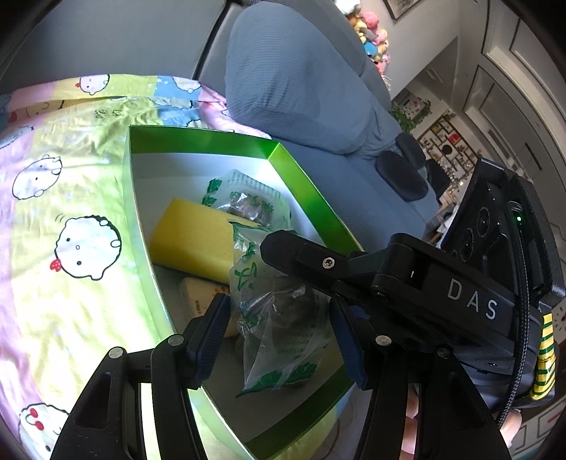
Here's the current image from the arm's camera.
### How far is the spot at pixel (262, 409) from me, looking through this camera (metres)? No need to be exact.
0.14 m.

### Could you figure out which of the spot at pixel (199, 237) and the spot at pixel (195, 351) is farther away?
The spot at pixel (199, 237).

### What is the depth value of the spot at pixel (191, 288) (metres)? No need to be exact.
0.15 m.

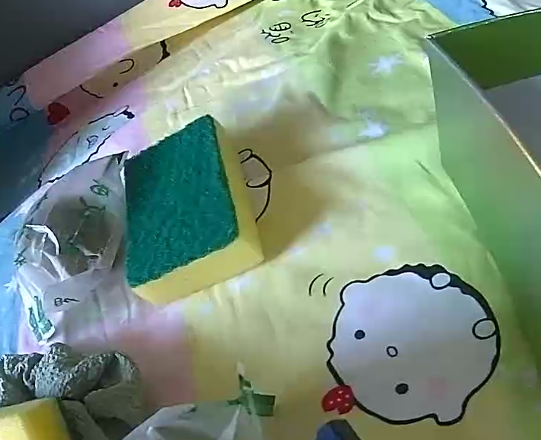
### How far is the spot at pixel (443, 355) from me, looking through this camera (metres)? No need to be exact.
0.16 m.

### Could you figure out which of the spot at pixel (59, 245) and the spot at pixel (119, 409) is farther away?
The spot at pixel (59, 245).

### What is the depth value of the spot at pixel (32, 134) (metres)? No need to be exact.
0.44 m.

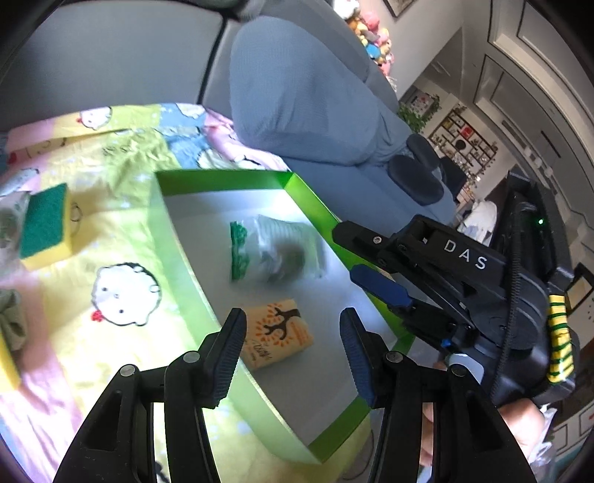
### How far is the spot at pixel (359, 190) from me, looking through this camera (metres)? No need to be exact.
0.68 m.

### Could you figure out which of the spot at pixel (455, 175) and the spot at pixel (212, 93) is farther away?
The spot at pixel (455, 175).

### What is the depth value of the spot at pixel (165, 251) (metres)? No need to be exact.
0.18 m.

